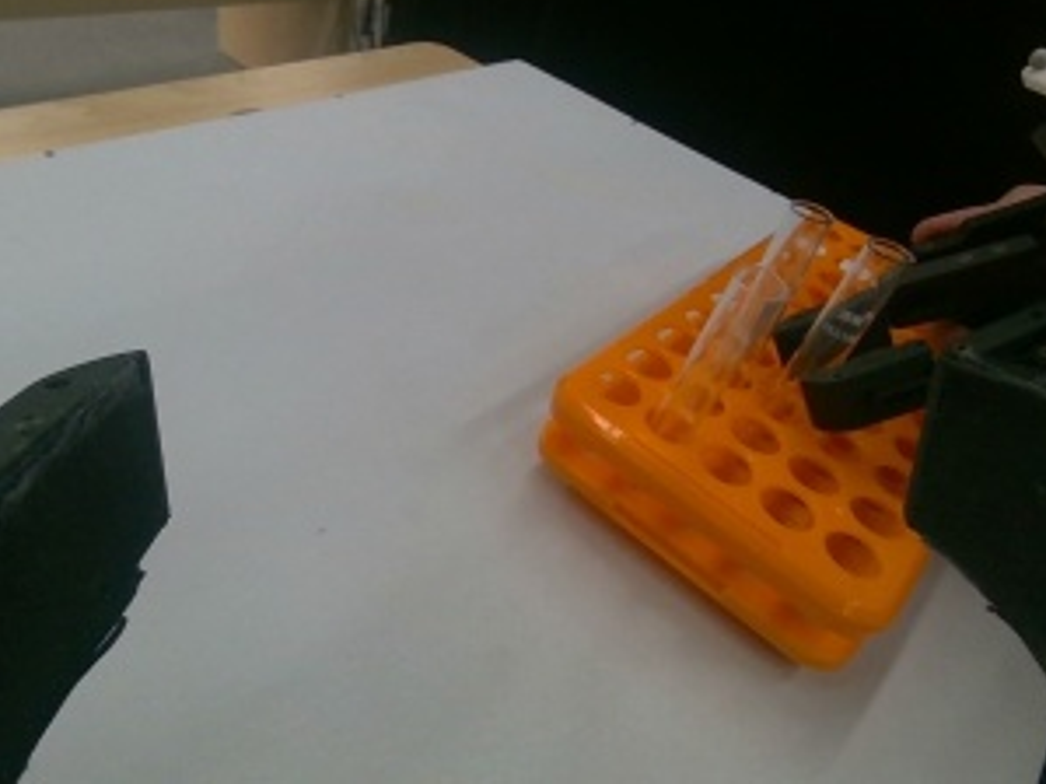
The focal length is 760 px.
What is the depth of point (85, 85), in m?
1.97
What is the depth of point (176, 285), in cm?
34.7
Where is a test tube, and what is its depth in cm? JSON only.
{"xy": [872, 267], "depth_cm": 27.7}
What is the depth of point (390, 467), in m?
0.29
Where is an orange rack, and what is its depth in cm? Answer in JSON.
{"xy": [760, 502], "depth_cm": 24.5}
